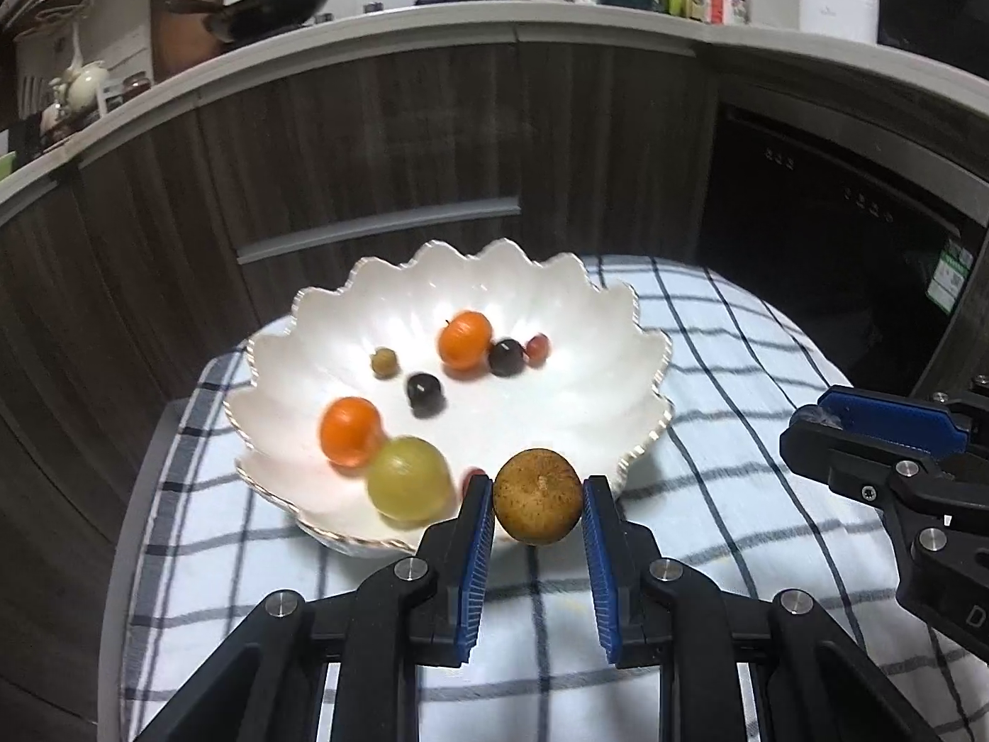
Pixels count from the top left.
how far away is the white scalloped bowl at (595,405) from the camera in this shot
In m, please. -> Roughly 0.30 m from the viewpoint.
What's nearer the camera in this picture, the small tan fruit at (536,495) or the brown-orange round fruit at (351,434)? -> Pretty sure it's the small tan fruit.
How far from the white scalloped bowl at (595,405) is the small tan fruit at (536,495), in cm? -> The distance is about 19 cm.
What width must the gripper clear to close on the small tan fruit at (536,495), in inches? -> Close to 1 in.
